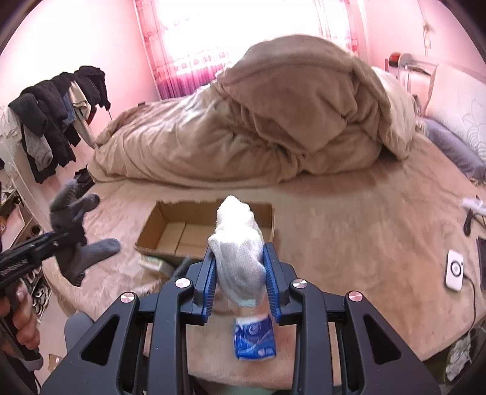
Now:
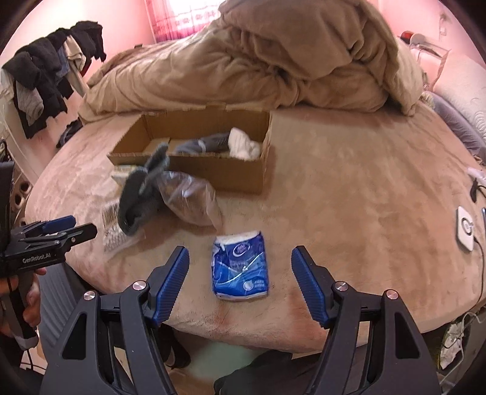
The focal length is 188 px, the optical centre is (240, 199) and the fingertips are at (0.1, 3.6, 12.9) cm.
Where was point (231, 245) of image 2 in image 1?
[247, 325]
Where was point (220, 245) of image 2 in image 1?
[239, 326]
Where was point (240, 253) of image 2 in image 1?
[254, 331]
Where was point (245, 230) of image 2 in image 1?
[257, 312]
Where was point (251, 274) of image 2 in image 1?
[263, 344]
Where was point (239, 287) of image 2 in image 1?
[255, 353]
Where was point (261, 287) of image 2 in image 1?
[271, 352]
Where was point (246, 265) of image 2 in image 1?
[259, 338]
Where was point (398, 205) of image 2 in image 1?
[386, 272]
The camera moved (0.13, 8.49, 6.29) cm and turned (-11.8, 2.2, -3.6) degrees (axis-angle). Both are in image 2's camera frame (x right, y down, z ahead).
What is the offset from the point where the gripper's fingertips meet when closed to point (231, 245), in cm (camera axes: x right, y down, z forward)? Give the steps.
Same point in image 1: (247, 325)
Lens distortion: too large to triangulate
Estimated depth: about 20.2 cm
Right of the camera = (x - centre x) * depth / focal length = (231 - 240) * 20.2 / 188 = -1.0 cm
Down from the camera = (y - centre y) * depth / focal length = (245 - 199) * 20.2 / 188 = 4.9 cm
From the fingertips = (right, down, depth) - fingertips = (-1.0, 4.9, 20.2) - (0.1, 3.6, 12.9) = (-1.1, 1.3, 7.3) cm
If I closed now, would that point be between the fingertips? no
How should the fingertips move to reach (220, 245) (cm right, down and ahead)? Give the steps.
Same point in image 1: (239, 326)
Lens distortion: too large to triangulate
Estimated depth: about 20.5 cm
Right of the camera: about -2.2 cm
Down from the camera: about 5.2 cm
From the fingertips = (right, down, depth) - fingertips = (-2.2, 5.2, 20.5) - (0.1, 3.6, 12.9) = (-2.3, 1.6, 7.6) cm
If I closed now, would that point be between the fingertips? no
